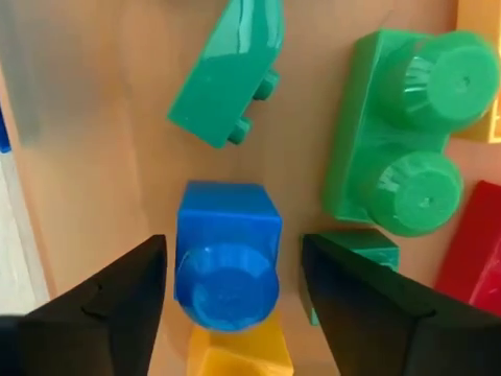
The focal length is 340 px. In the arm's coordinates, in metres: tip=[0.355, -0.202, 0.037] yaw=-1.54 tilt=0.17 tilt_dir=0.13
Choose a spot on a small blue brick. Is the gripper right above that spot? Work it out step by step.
Small blue brick: at (229, 219)
Where the gripper would land: (234, 246)
Offset right in the picture ≈ -0.004 m
Offset up in the picture ≈ 0.014 m
Picture right, in the arm's axes = (cos(yaw), sin(yaw)) = (cos(-1.54), sin(-1.54)) = (0.031, -1.000)
Picture up, in the arm's axes = (-sin(yaw), cos(yaw)) = (1.000, 0.031)
Move = offset right × picture right + offset up × picture up = -0.004 × (0.031, -1.000) + 0.014 × (1.000, 0.031) = (0.014, 0.004) m
Goal = tip + move = (0.355, -0.202) + (0.014, 0.004) = (0.369, -0.198) m
Distance to move = √(0.014² + 0.004²) = 0.015 m
Lined up (within 0.02 m)? 0.015 < 0.02, so yes
